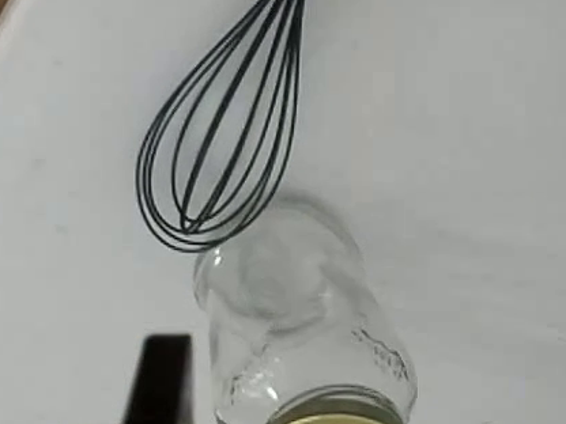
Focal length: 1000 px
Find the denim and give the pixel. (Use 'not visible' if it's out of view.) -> not visible
How far from point (240,231) is point (316,208) (mm)? -> around 56 millimeters
Between the bottle at (313,345) and point (328,97), how far is it (mm)? (Use 'not visible' if it's out of view.) -> around 157 millimeters
